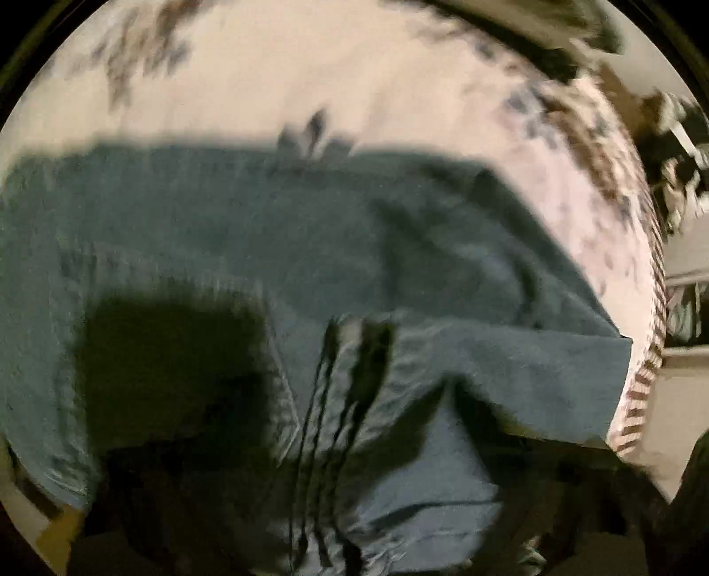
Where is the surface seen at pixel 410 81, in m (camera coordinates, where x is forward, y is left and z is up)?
(0.164, -0.042, 0.180)

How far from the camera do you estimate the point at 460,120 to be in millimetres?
175

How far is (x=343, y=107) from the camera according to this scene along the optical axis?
15.3 cm

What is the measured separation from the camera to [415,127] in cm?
16.4

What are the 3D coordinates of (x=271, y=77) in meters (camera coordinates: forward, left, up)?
(0.139, 0.062, 0.162)

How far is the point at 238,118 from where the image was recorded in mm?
137

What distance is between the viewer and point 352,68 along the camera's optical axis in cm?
15.3

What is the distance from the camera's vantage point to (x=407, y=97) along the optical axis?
0.163 meters

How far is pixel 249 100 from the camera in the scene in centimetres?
13.7

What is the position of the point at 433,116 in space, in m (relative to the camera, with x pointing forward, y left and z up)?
(0.168, -0.058, 0.143)

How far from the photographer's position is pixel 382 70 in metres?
0.157

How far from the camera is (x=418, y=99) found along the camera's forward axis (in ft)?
0.543
